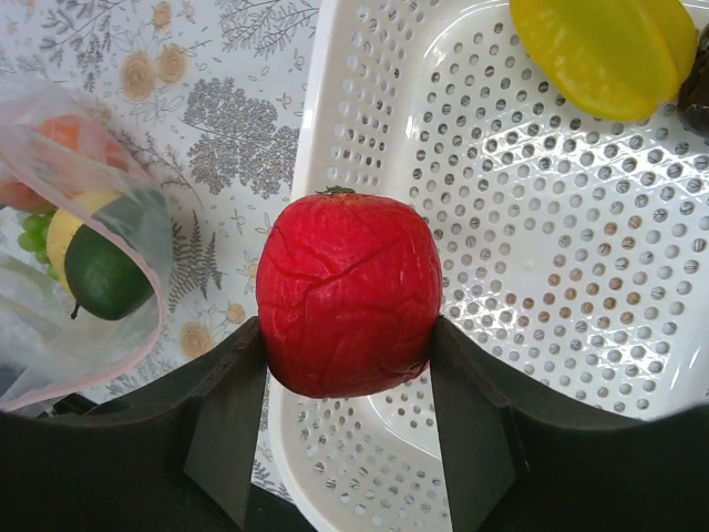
> Estimate the true distance between the white basket at (x=567, y=216) and the red fruit at (x=350, y=282). Use a full sentence.
A string stretched from the white basket at (x=567, y=216) to the red fruit at (x=350, y=282) would measure 18.8 cm.
> For a 9 cm opening, is the red fruit at (x=350, y=282) narrow enough? Answer yes or no.
yes
> Depth-wise, the white basket or the red fruit at (x=350, y=282): which comes first? Use a full sentence.
When the white basket and the red fruit at (x=350, y=282) are compared by distance to the camera, the closer is the red fruit.
